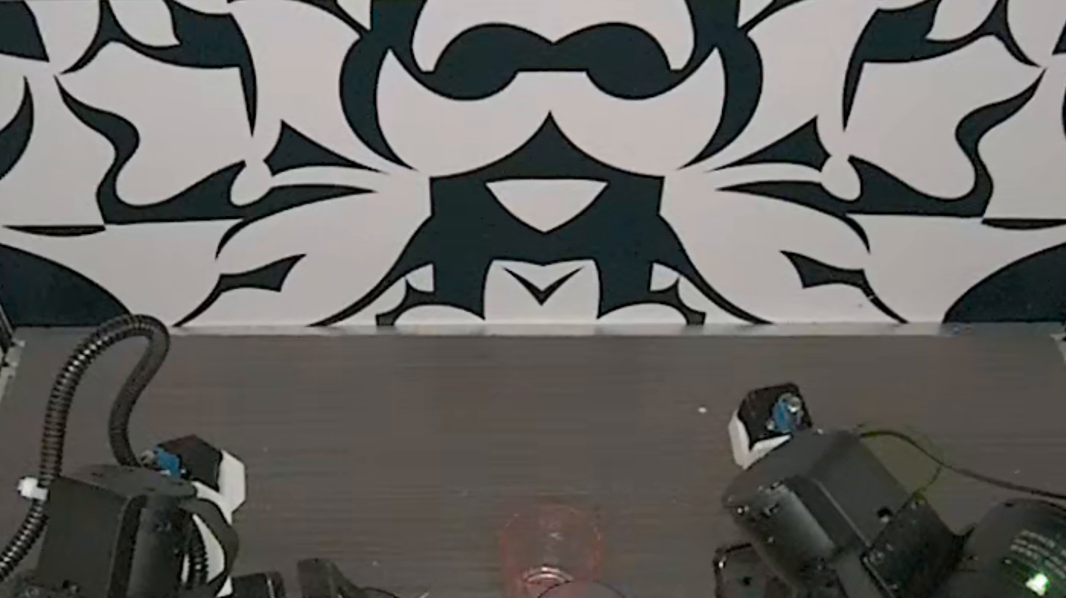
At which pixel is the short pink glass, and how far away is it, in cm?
(547, 556), 103.7 cm
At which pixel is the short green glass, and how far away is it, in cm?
(917, 460), 61.9 cm
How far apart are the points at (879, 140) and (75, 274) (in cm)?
83.3
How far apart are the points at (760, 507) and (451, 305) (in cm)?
79.1
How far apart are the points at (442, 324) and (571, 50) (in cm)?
34.8
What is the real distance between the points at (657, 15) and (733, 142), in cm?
15.9
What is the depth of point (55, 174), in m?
1.130
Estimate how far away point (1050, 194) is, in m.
1.166
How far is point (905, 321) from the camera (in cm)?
129.3
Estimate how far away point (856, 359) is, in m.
1.260
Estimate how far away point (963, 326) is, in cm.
128.1
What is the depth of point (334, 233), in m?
1.192
